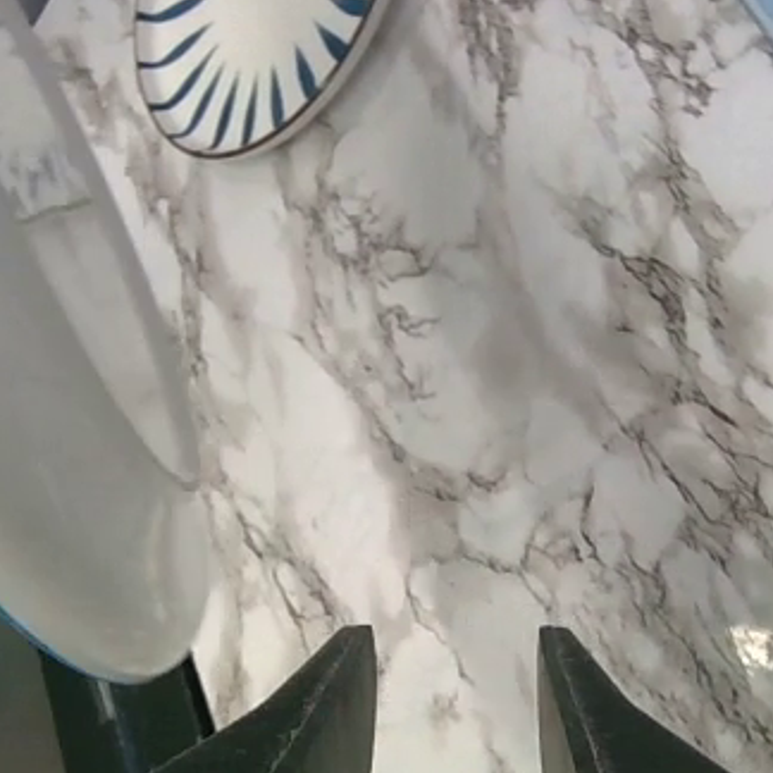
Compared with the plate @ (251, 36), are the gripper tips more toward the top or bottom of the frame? bottom
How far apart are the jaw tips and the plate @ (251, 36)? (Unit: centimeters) 44.4 centimetres
